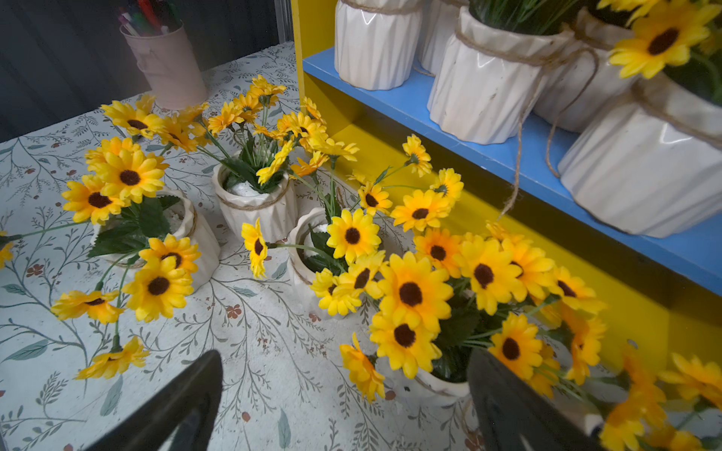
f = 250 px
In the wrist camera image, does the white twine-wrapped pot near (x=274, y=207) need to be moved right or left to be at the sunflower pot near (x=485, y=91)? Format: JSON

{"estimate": "right"}

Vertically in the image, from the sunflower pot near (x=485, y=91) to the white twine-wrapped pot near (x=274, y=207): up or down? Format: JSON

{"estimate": "down"}

